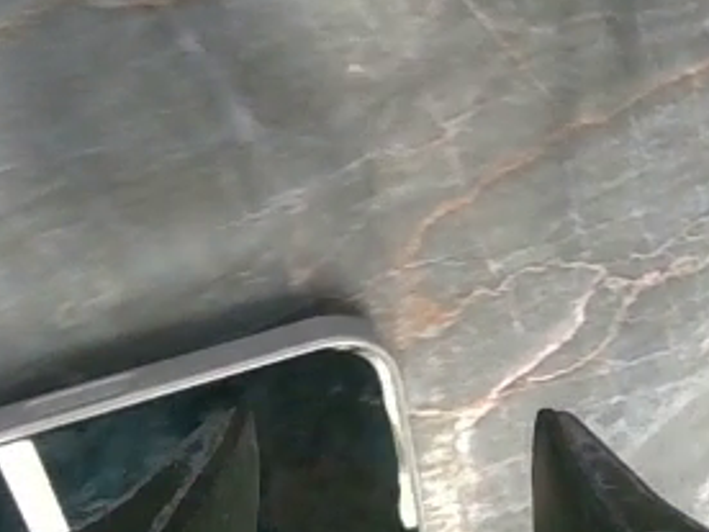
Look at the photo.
> Distance of the spot at <175, 217> from the lens?
It's about 176 mm away.
> Report the depth value at the spot at <620, 37>.
It's roughly 179 mm from the lens.
> Which one is more distant from the lens: the spot at <178, 188> or the spot at <658, 266>?
Looks like the spot at <658, 266>.
> Work out which of the spot at <682, 263> and the spot at <486, 57> is closer to the camera.
That would be the spot at <486, 57>.
> If you measured straight from the spot at <620, 37> to the spot at <486, 57> with a ruler, what would you get?
They're about 23 mm apart.
> dist the spot at <175, 217> to the spot at <291, 44>?
Best guess: 33 mm.
